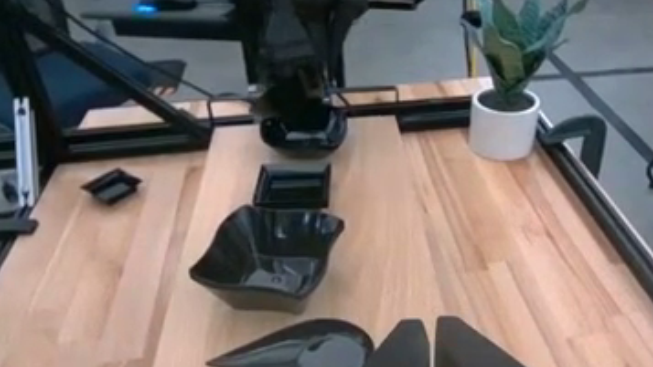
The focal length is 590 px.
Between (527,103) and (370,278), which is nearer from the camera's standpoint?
(370,278)

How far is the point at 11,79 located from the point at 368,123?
0.51 metres

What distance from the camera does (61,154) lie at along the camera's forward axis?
0.92 m

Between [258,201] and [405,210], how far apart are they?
12.3 cm

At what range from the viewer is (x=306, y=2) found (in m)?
0.54

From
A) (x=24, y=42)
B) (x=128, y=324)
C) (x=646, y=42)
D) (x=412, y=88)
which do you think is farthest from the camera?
(x=646, y=42)

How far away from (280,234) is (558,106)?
2691 millimetres

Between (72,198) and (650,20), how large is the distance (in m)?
3.92

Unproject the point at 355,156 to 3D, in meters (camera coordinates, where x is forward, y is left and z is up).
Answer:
(0.584, -0.030, 0.026)

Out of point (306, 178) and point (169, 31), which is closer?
point (306, 178)

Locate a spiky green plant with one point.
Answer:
(507, 121)

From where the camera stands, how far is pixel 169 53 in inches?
132.18

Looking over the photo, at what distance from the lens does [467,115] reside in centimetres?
93.2

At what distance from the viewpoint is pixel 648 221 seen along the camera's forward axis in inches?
79.61

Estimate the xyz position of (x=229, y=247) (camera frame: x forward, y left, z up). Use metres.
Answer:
(0.427, 0.068, -0.046)

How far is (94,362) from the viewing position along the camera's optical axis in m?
0.58

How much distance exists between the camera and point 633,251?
25.14 inches

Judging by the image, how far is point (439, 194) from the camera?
78.4 centimetres
